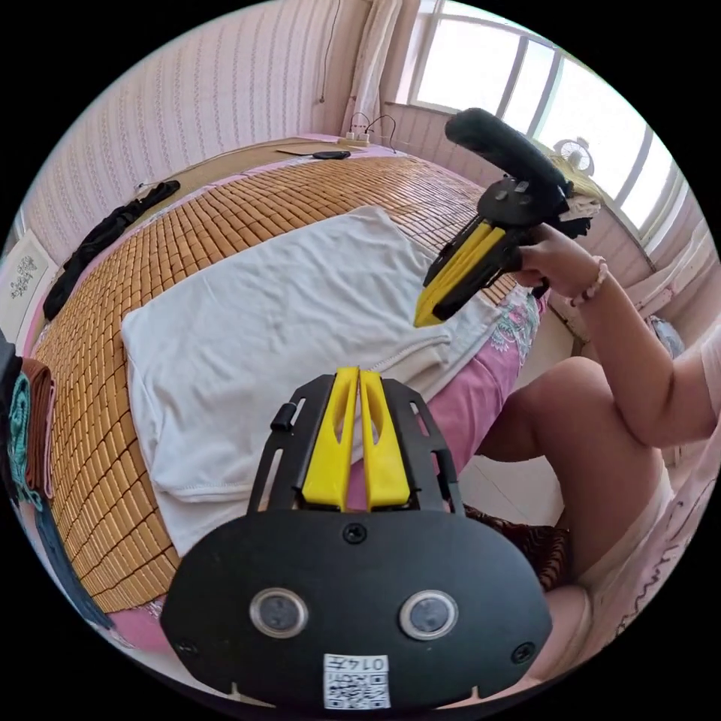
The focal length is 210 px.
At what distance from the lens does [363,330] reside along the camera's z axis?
258 mm

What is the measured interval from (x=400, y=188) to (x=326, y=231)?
1.451ft

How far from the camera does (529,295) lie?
15.02 inches

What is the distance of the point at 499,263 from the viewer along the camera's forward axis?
0.123 m

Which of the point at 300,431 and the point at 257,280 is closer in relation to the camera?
the point at 300,431

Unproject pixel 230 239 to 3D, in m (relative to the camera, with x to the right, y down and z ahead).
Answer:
(-0.274, -0.264, 0.341)

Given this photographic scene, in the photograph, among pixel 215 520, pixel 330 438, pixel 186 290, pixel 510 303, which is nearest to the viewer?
pixel 330 438

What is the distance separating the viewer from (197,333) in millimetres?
229

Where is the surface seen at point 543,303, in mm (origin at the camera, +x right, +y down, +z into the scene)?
(459, -160, 402)

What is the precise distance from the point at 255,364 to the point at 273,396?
0.142 ft

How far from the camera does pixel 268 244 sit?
0.320 metres

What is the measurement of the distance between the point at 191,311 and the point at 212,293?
0.042m

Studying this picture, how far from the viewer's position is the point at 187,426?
176 mm

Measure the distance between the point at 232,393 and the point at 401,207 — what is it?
0.578 metres

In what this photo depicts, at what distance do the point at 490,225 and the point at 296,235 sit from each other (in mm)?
331

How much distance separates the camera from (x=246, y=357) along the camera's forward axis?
0.220 m

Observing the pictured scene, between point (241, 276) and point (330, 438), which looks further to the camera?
point (241, 276)

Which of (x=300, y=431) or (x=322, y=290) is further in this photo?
(x=322, y=290)

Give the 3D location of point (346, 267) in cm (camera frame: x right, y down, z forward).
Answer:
(-2.4, -15.2, 30.4)

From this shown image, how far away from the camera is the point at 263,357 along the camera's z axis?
0.732 feet

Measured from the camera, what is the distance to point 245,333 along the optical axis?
23.3 centimetres

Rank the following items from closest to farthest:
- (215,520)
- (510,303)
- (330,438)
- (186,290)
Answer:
(330,438) → (215,520) → (186,290) → (510,303)

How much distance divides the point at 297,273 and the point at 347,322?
0.119m
